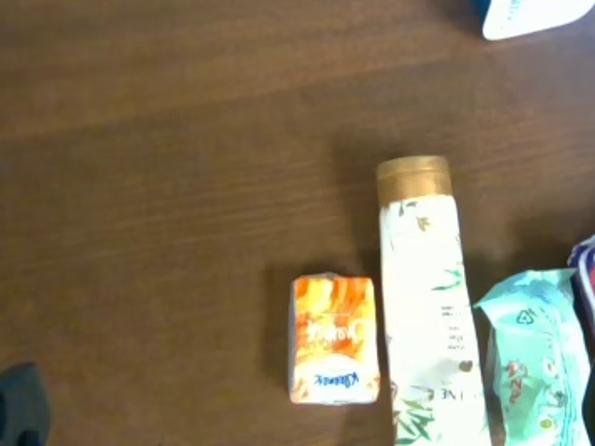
Would telling the robot to swing its gripper rightward in the camera frame send it away from it or toward it, with respect to the teal packet seen at (537,366)?
Toward it
If this photo were mirrored side-to-side, on which side of centre would the teal packet seen at (537,366) be: right or left?
Left
